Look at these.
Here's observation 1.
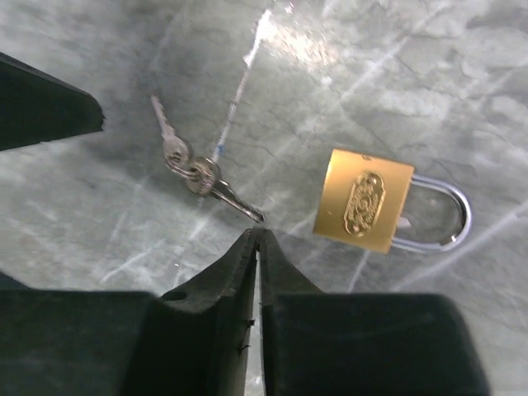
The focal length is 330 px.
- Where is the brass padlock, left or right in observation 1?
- right
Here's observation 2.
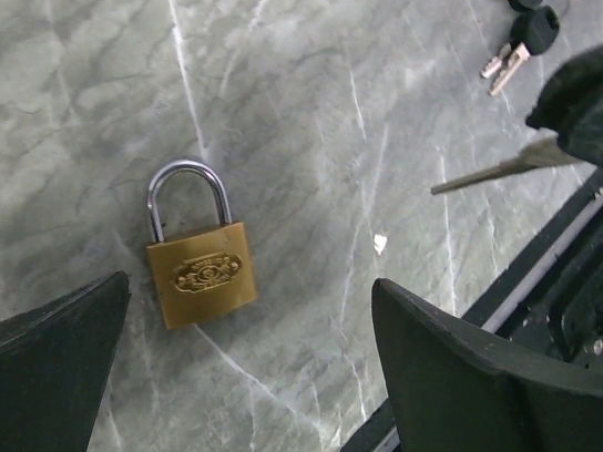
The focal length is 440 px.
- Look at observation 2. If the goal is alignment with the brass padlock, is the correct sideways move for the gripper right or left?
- left
